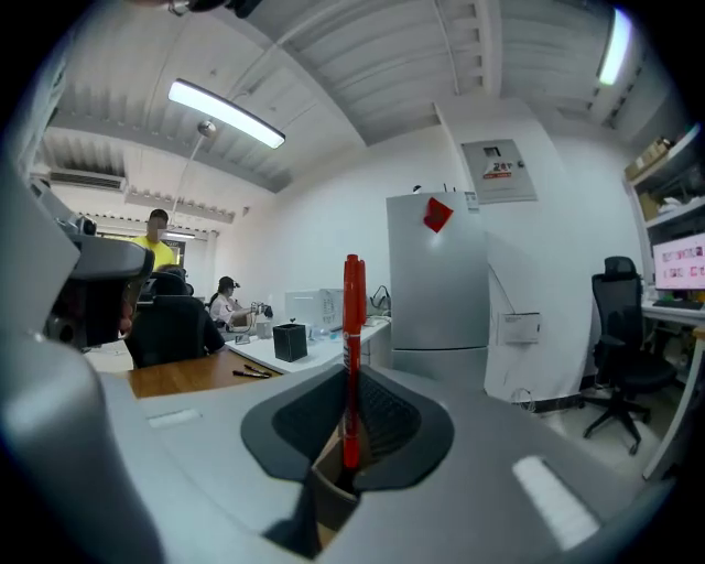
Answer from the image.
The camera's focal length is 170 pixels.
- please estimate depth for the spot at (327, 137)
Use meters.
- 1.65 meters
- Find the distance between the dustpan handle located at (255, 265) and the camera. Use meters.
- I'd need a view that shows the dustpan handle, and this one doesn't.
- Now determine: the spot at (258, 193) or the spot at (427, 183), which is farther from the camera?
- the spot at (258, 193)
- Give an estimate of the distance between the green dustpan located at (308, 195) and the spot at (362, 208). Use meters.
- I can't tell, because I don't see any green dustpan.
